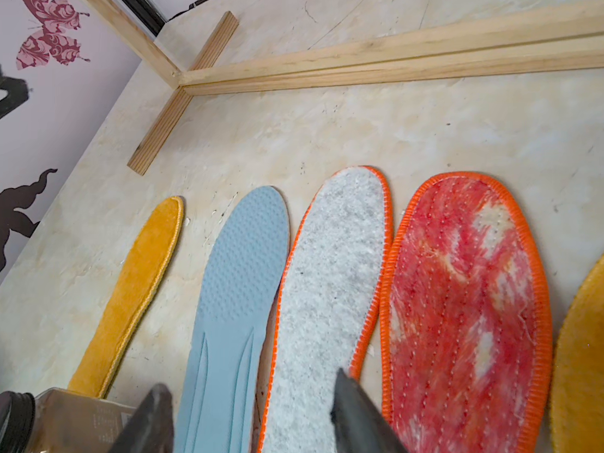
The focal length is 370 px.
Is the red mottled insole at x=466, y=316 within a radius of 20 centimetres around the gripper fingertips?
yes
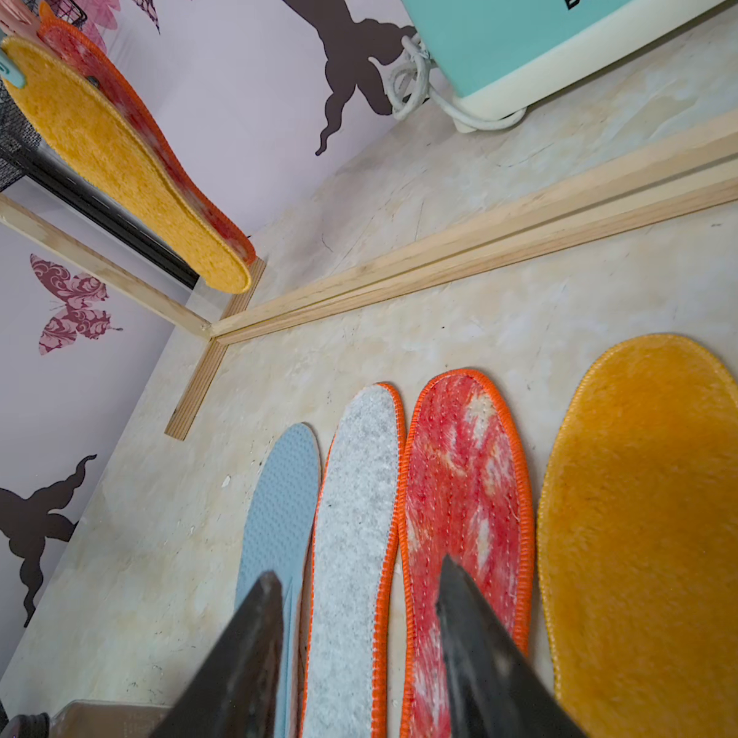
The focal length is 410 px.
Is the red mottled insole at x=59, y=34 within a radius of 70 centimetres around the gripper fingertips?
yes
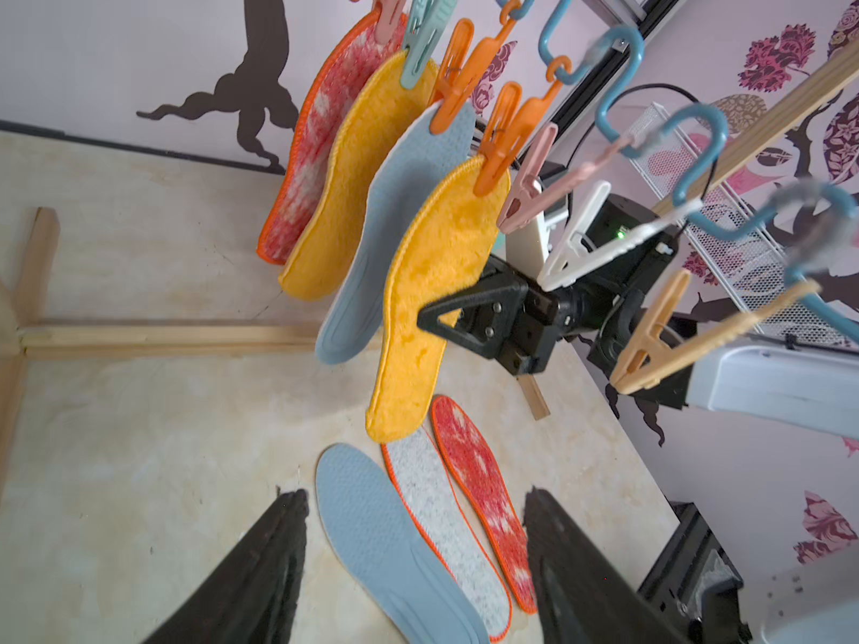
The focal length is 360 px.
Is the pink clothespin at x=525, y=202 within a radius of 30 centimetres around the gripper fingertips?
yes
